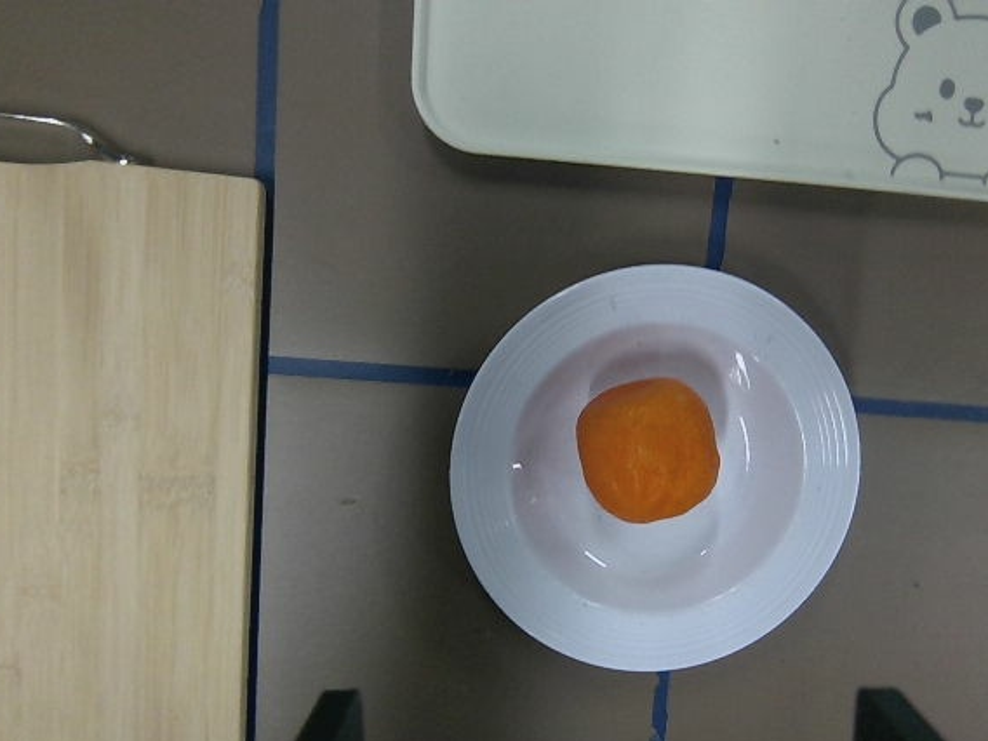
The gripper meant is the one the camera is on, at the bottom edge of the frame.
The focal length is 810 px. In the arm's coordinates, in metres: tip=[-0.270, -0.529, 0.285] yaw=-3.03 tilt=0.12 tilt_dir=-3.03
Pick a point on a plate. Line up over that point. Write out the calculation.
Plate: pixel (670, 592)
Going straight down, the gripper lands at: (502, 474)
Offset right in the picture ≈ 0.094 m
Offset up in the picture ≈ -0.074 m
Picture right, in the arm's axes = (cos(yaw), sin(yaw)) = (cos(-3.03), sin(-3.03)) = (-0.994, -0.111)
Picture up, in the arm's axes = (-sin(yaw), cos(yaw)) = (0.111, -0.994)
Move = offset right × picture right + offset up × picture up = 0.094 × (-0.994, -0.111) + (-0.074) × (0.111, -0.994) = (-0.102, 0.063) m
Goal = tip + move = (-0.270, -0.529) + (-0.102, 0.063) = (-0.372, -0.466) m
Distance to move = √((-0.102)² + 0.063²) = 0.120 m
Already lined up (within 0.02 m)? 0.120 ≥ 0.02, so no
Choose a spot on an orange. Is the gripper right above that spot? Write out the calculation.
Orange: pixel (647, 451)
Going straight down, the gripper lands at: (502, 474)
Offset right in the picture ≈ 0.067 m
Offset up in the picture ≈ 0.016 m
Picture right, in the arm's axes = (cos(yaw), sin(yaw)) = (cos(-3.03), sin(-3.03)) = (-0.994, -0.111)
Picture up, in the arm's axes = (-sin(yaw), cos(yaw)) = (0.111, -0.994)
Move = offset right × picture right + offset up × picture up = 0.067 × (-0.994, -0.111) + 0.016 × (0.111, -0.994) = (-0.065, -0.023) m
Goal = tip + move = (-0.270, -0.529) + (-0.065, -0.023) = (-0.335, -0.552) m
Distance to move = √((-0.065)² + (-0.023)²) = 0.069 m
Lined up (within 0.02 m)? 0.069 ≥ 0.02, so no
